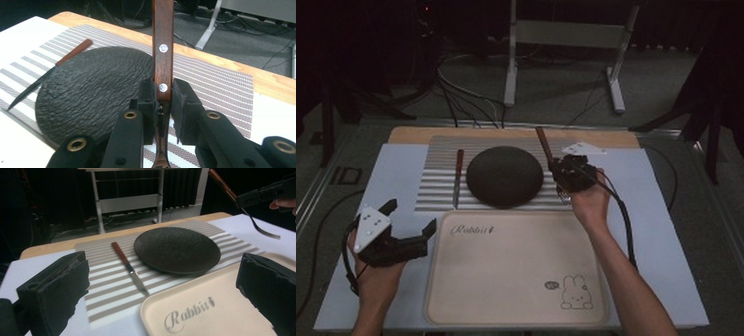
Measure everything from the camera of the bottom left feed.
Question: From this vantage point, how far off is point <138, 195>? Round it.
Answer: About 207 centimeters from the camera.

Question: Work out how far point <173, 326> is from the camera's viewpoint. Round it.
Answer: 22 centimeters, roughly.

Question: Is the distance from the camera to point <153, 212> smaller than the distance from the camera to point <99, 312>? (yes/no)
Answer: no

